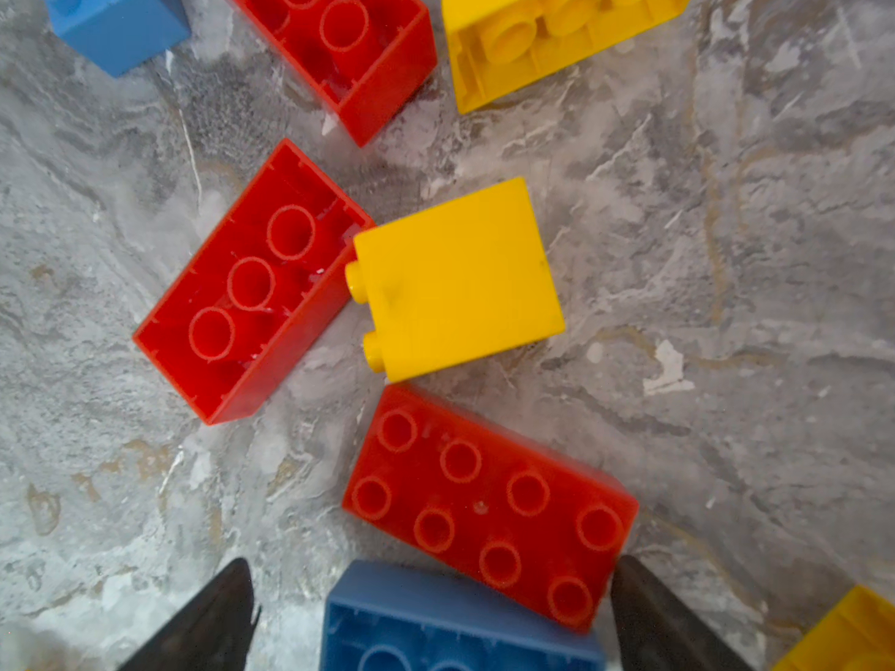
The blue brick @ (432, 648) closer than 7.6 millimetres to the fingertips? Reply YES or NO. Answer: NO
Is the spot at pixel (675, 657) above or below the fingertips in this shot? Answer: below
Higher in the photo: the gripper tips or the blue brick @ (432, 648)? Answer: the gripper tips
